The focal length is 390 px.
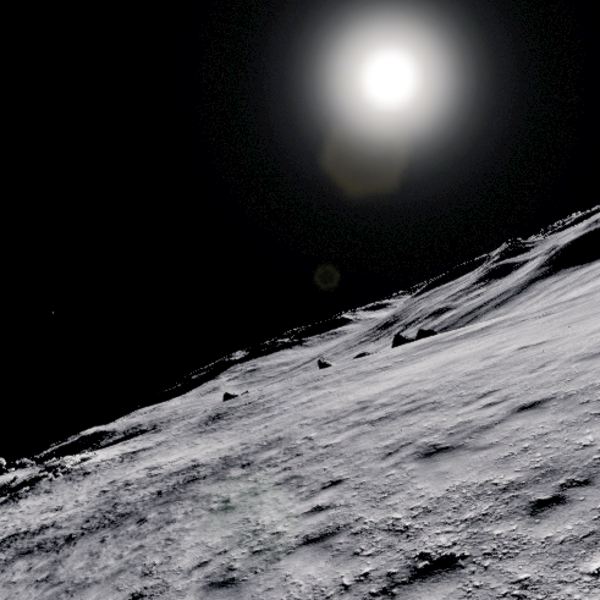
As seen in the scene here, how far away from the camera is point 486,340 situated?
17534 mm

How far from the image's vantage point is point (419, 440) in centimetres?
772

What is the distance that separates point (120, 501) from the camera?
1770 centimetres

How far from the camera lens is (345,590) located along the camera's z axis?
13.2ft

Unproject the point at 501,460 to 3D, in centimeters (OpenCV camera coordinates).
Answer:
(285, 229, 525)

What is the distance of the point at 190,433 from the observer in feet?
121

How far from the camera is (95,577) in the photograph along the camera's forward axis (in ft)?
28.7

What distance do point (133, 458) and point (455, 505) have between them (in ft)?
121

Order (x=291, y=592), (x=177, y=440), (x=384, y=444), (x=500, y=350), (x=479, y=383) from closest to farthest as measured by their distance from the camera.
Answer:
(x=291, y=592) < (x=384, y=444) < (x=479, y=383) < (x=500, y=350) < (x=177, y=440)

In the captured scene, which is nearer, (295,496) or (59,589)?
(295,496)

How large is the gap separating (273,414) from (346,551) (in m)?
20.4

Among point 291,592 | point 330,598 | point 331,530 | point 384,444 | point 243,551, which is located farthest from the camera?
point 384,444

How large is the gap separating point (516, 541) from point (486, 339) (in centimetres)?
1589

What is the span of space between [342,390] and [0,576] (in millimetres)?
16182

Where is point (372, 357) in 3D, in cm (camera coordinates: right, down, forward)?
(648, 539, 3434)

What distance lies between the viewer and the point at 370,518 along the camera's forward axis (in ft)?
17.7

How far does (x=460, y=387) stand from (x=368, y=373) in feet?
46.5

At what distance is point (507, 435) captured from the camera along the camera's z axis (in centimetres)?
592

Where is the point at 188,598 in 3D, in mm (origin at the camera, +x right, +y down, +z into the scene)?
(-1690, 4585, 5647)

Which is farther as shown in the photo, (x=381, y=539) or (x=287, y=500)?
(x=287, y=500)

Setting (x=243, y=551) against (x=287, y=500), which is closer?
(x=243, y=551)

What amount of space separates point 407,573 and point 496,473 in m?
1.96

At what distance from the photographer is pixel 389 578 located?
3881mm
